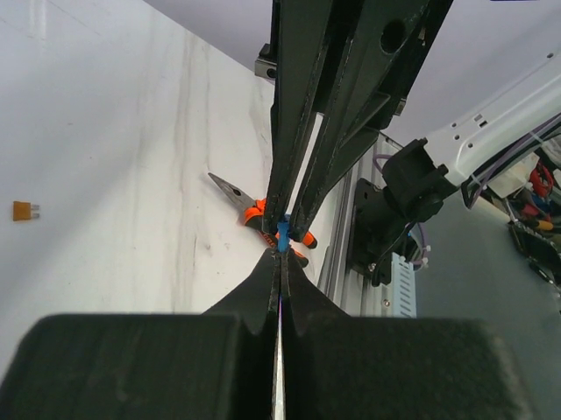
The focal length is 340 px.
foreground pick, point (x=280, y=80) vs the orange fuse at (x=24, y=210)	Point (x=280, y=80)
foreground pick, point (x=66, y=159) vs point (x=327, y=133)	Point (x=327, y=133)
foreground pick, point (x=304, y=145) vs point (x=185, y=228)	Point (x=304, y=145)
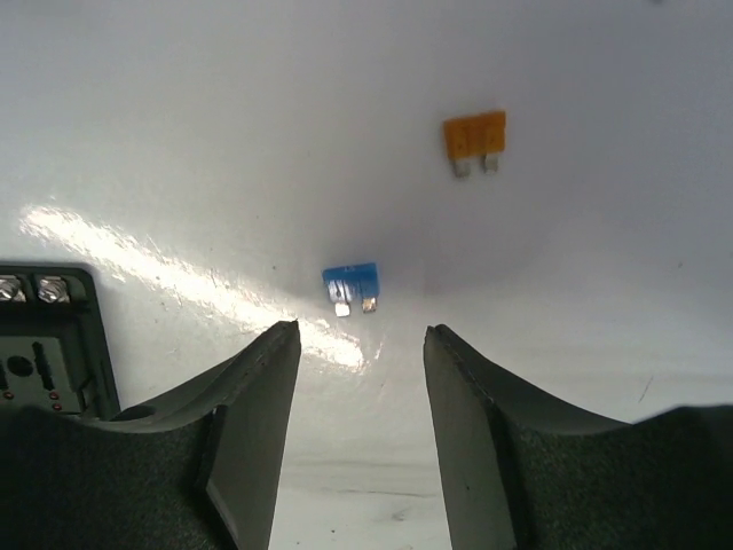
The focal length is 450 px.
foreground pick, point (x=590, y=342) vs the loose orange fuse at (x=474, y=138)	The loose orange fuse at (x=474, y=138)
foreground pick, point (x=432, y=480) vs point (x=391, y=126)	Point (x=391, y=126)
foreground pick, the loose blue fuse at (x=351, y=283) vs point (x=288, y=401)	Point (x=288, y=401)
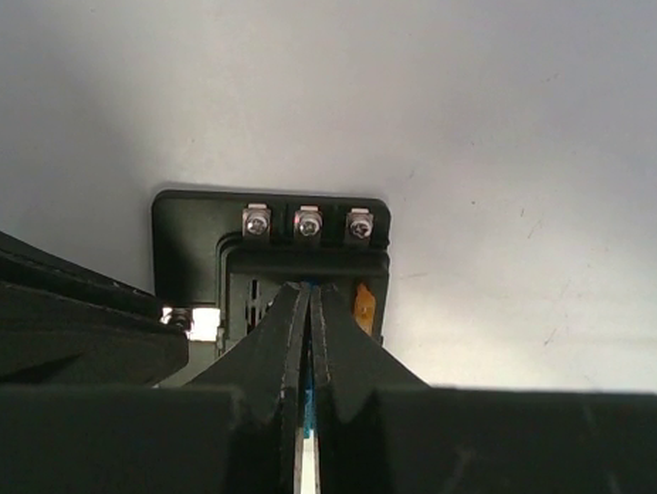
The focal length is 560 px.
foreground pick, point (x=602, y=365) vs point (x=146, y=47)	Point (x=146, y=47)
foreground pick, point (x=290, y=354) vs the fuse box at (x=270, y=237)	Point (x=290, y=354)
